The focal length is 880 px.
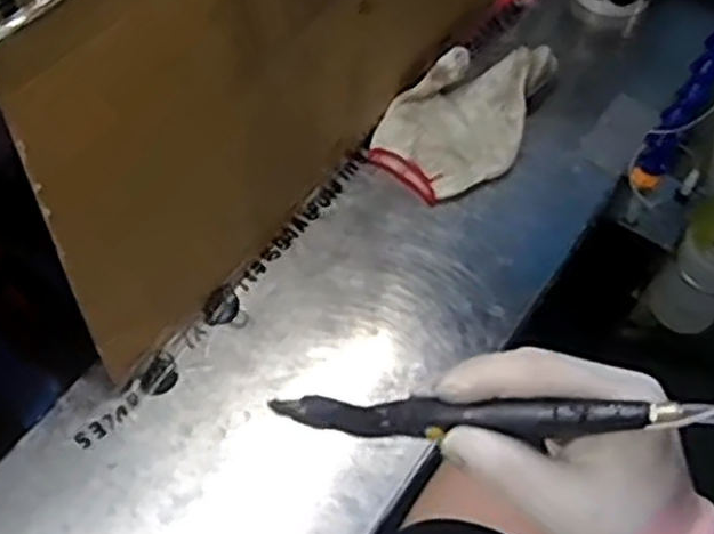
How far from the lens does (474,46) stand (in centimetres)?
86.3

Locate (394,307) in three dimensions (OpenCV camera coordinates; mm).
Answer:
(29, 32, 688)

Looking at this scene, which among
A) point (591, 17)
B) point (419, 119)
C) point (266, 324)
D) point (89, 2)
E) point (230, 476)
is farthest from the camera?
point (591, 17)

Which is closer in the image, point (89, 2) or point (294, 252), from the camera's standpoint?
point (89, 2)

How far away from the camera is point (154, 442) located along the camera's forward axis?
23.88 inches

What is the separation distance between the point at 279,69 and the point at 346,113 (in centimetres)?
14.6

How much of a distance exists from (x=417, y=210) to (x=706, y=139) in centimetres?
46.5

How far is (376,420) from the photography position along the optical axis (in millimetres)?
366

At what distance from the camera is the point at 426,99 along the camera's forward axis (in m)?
0.795

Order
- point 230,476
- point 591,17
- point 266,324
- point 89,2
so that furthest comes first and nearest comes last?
point 591,17
point 266,324
point 230,476
point 89,2

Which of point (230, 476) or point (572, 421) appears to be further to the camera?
point (230, 476)

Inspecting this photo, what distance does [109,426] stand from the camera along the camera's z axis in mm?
608

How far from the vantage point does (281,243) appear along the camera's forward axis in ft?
2.312

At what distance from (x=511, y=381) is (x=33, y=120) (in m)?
0.259

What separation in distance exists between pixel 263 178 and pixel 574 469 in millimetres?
354

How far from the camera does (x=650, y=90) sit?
2.760 ft

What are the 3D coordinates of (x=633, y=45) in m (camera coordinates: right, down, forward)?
(0.273, -0.220, 0.913)

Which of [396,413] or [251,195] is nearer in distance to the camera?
[396,413]

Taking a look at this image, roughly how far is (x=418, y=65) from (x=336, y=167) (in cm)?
12.8

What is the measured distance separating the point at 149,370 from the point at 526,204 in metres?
0.343

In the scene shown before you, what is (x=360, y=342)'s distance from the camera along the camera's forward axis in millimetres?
667

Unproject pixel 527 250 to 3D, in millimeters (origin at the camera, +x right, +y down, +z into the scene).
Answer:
(137, -13, 729)

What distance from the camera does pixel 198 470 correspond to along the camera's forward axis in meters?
0.600
